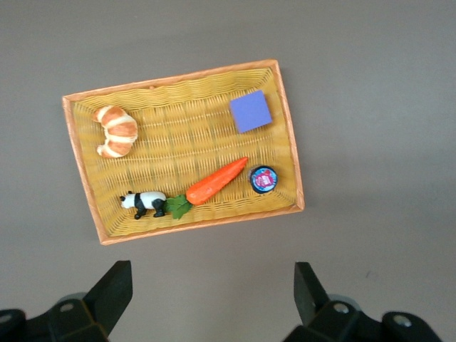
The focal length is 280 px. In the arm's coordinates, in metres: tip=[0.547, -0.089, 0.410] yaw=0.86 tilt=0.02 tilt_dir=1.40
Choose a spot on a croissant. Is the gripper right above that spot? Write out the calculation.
Croissant: at (119, 125)
Where the gripper would land: (222, 189)
Offset right in the picture ≈ -0.186 m
Offset up in the picture ≈ 0.130 m
Picture right, in the arm's axes = (cos(yaw), sin(yaw)) = (cos(0.86), sin(0.86)) = (0.652, 0.758)
Picture up, in the arm's axes = (-sin(yaw), cos(yaw)) = (-0.758, 0.652)
Move = offset right × picture right + offset up × picture up = -0.186 × (0.652, 0.758) + 0.130 × (-0.758, 0.652) = (-0.220, -0.056) m
Goal = tip + move = (0.547, -0.089) + (-0.220, -0.056) = (0.327, -0.145) m
Distance to move = √((-0.220)² + (-0.056)²) = 0.227 m
Lined up (within 0.02 m)? 0.227 ≥ 0.02, so no
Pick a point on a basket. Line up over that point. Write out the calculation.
Basket: at (189, 137)
Where the gripper would land: (222, 189)
Offset right in the picture ≈ -0.064 m
Offset up in the picture ≈ 0.108 m
Picture right, in the arm's axes = (cos(yaw), sin(yaw)) = (cos(0.86), sin(0.86)) = (0.652, 0.758)
Picture up, in the arm's axes = (-sin(yaw), cos(yaw)) = (-0.758, 0.652)
Move = offset right × picture right + offset up × picture up = -0.064 × (0.652, 0.758) + 0.108 × (-0.758, 0.652) = (-0.124, 0.022) m
Goal = tip + move = (0.547, -0.089) + (-0.124, 0.022) = (0.423, -0.067) m
Distance to move = √((-0.124)² + 0.022²) = 0.126 m
Lined up before moving (within 0.02 m)? 0.126 ≥ 0.02, so no
